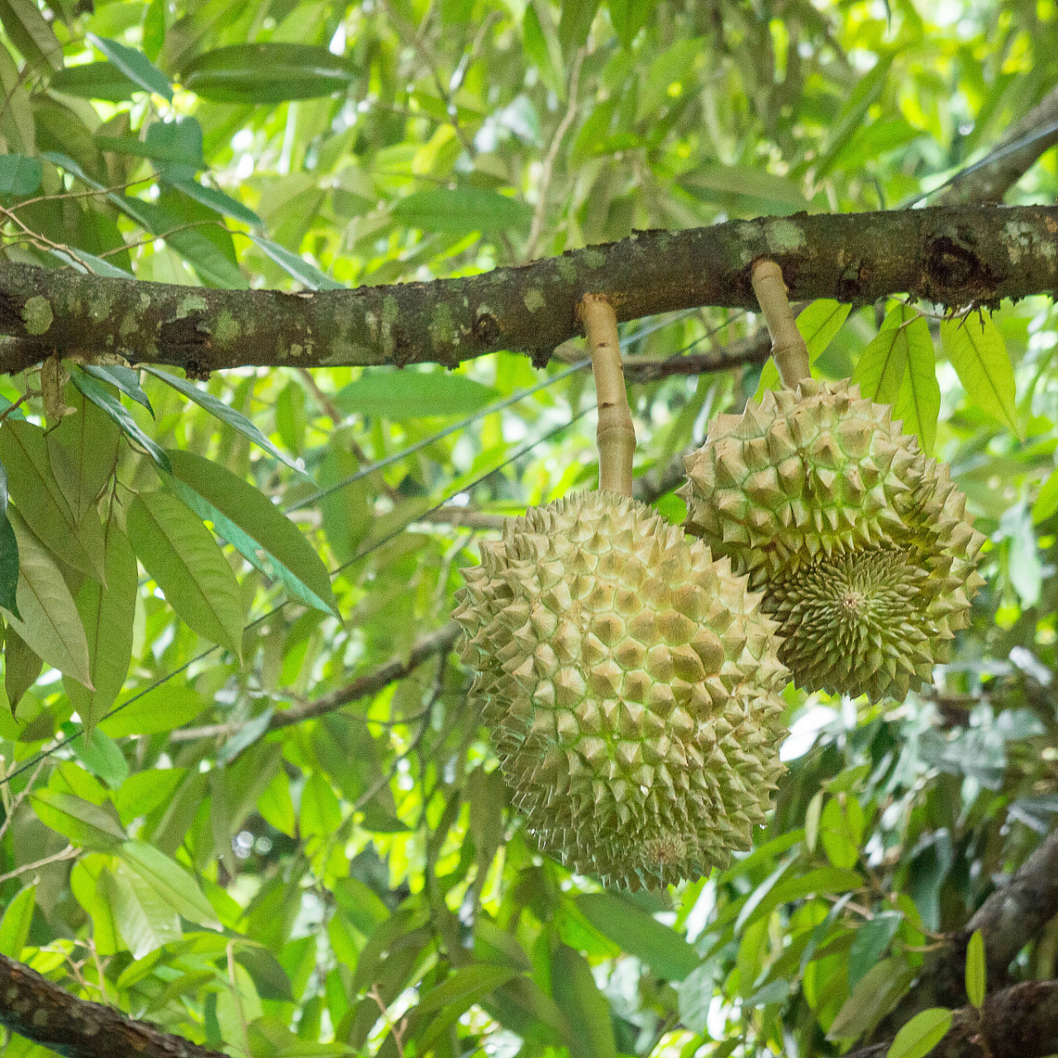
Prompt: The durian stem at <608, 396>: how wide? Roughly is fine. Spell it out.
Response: Two centimetres

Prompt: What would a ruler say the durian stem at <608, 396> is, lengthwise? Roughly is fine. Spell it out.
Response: Twelve centimetres

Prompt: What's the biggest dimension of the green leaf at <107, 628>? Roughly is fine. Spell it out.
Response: Thirteen centimetres

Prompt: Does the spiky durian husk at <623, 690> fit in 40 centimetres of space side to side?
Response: Yep

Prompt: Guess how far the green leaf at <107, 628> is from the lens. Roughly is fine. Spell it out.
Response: Ninety-eight centimetres

